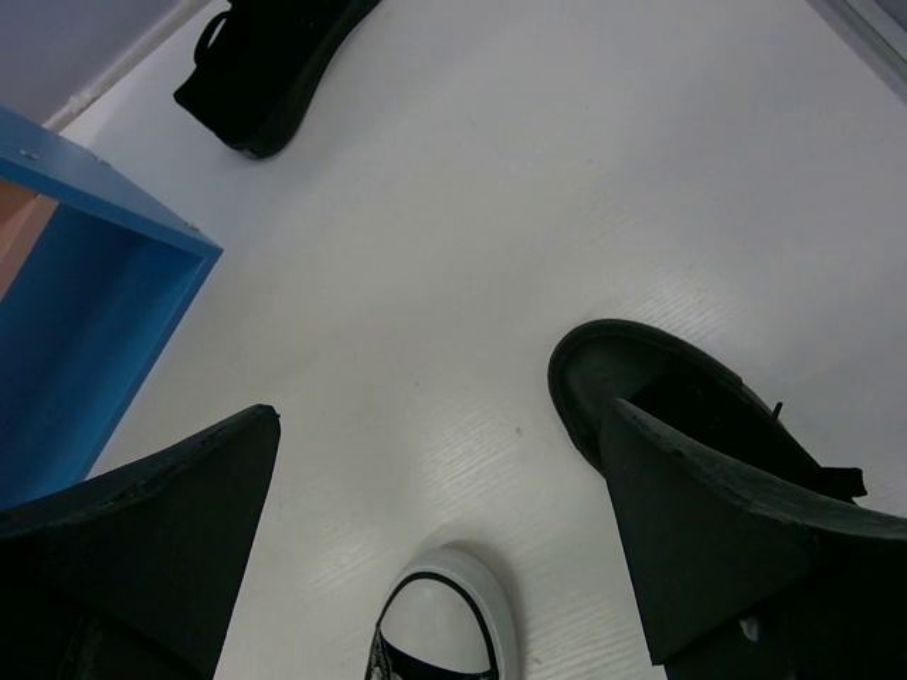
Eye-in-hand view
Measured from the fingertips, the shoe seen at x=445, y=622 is twenty-one centimetres away.
